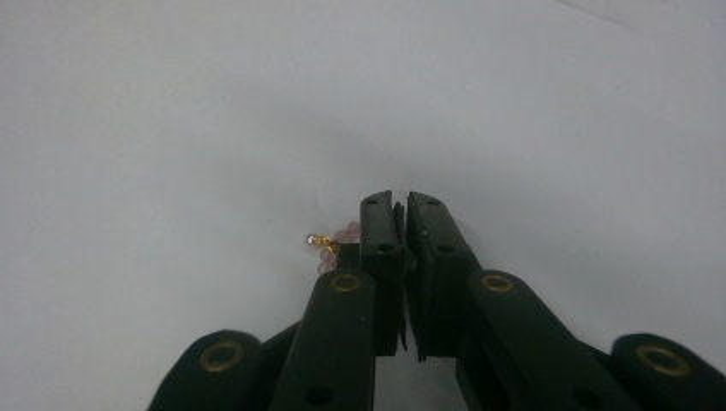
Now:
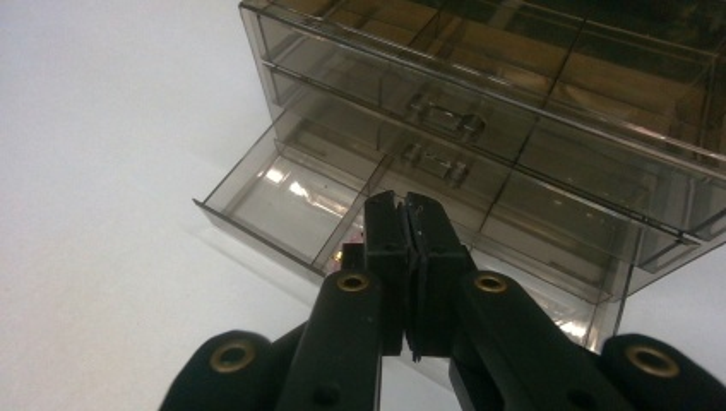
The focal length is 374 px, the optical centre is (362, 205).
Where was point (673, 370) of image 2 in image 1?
on the gripper
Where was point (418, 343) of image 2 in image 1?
on the gripper
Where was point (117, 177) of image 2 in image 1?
out of view
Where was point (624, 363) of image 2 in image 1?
on the gripper
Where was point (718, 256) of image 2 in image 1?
out of view
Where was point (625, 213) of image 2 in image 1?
out of view
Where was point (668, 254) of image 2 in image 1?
out of view
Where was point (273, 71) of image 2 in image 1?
out of view
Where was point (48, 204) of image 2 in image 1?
out of view
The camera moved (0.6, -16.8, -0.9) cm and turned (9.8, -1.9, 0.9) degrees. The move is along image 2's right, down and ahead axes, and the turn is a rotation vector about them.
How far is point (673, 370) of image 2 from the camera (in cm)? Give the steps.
In image 1: it moves with the camera, so can't triangulate
Depth ≈ 5.5 cm
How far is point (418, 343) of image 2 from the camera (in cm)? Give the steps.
In image 1: it moves with the camera, so can't triangulate
Depth ≈ 8.3 cm
